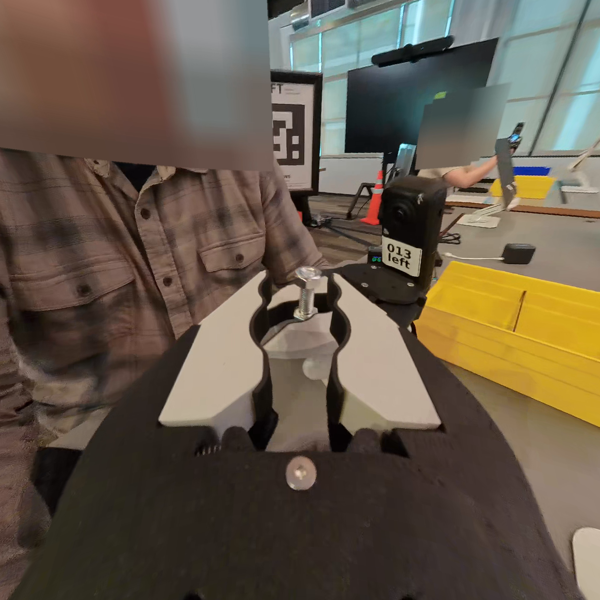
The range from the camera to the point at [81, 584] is 3.7 cm.
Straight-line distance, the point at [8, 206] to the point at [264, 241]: 29.9 cm.
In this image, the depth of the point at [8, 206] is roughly 23.3 cm.
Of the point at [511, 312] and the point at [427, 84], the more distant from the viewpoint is the point at [427, 84].
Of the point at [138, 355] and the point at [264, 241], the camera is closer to the point at [138, 355].
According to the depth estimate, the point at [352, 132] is 365.4 cm from the camera.
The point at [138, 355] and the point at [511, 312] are 65.9 cm apart.
